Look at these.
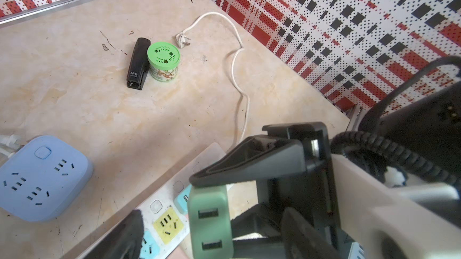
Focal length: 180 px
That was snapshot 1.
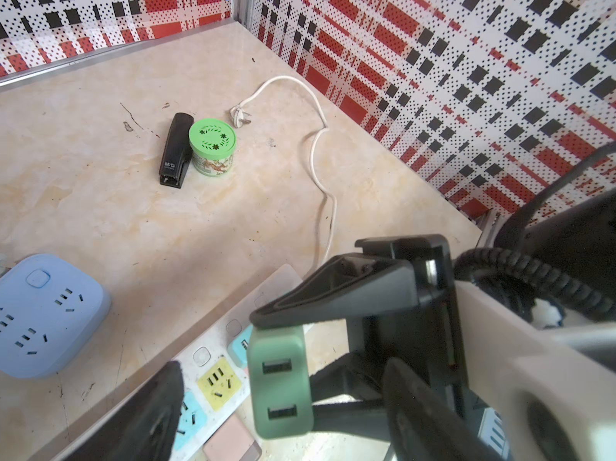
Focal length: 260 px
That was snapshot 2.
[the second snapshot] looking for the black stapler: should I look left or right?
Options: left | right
left
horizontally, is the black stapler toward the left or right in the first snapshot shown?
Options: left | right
left
